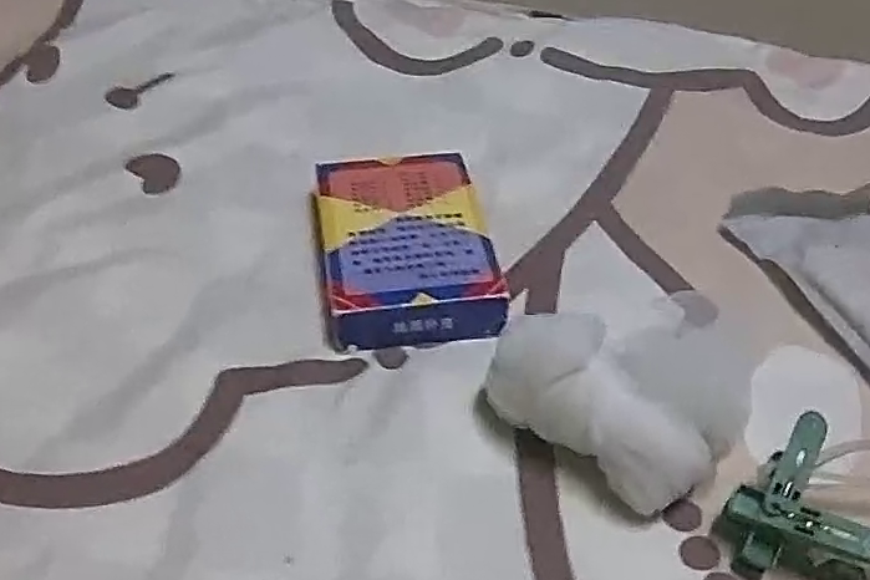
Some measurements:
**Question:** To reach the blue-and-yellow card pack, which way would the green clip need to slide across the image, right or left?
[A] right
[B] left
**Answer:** [B]

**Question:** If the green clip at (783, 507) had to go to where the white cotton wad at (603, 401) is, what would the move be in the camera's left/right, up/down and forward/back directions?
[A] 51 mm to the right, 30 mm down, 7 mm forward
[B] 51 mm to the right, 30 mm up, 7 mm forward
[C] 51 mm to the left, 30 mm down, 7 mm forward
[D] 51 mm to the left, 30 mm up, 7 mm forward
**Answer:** [D]

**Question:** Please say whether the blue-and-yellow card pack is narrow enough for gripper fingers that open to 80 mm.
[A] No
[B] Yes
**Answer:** [B]

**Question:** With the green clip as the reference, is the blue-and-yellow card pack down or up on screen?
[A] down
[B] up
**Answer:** [B]

